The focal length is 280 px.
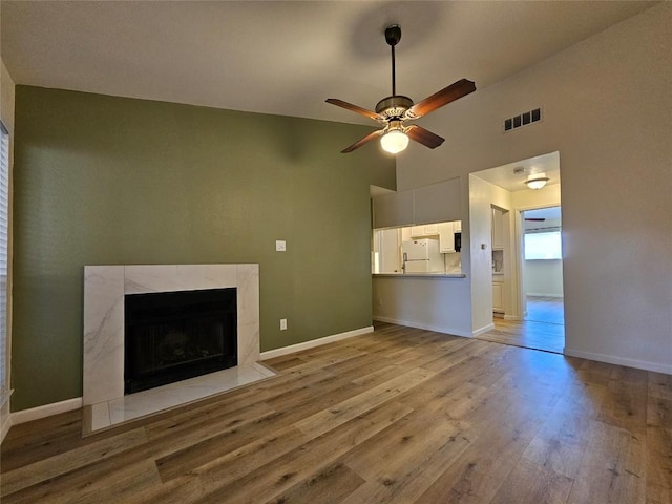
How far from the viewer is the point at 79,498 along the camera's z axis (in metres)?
1.41

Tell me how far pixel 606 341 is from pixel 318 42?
4254mm

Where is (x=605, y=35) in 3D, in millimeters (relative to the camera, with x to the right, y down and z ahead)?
(2869, -2310, 3018)

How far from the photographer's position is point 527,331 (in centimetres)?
451

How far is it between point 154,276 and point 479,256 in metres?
4.22

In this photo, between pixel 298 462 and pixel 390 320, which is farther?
pixel 390 320

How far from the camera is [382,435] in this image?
73.2 inches

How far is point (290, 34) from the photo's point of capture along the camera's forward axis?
238cm

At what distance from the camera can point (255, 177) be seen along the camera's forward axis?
341 centimetres

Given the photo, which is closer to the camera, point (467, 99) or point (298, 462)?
point (298, 462)

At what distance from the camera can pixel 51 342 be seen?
90.2 inches

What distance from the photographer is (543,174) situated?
4.25 meters

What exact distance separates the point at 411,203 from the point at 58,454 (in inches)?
190

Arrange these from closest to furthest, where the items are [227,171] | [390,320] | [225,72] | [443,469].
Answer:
[443,469] < [225,72] < [227,171] < [390,320]

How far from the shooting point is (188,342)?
2957 millimetres

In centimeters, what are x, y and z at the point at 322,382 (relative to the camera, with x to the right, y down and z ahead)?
(-12, 124, 269)

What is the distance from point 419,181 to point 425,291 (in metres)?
1.85

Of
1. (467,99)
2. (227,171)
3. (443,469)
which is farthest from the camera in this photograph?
(467,99)

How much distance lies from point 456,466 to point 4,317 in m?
3.16

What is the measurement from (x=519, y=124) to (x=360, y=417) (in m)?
3.94

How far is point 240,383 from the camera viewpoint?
2697 mm

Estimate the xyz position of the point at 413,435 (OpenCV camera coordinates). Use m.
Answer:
(0.50, 1.20, 1.85)
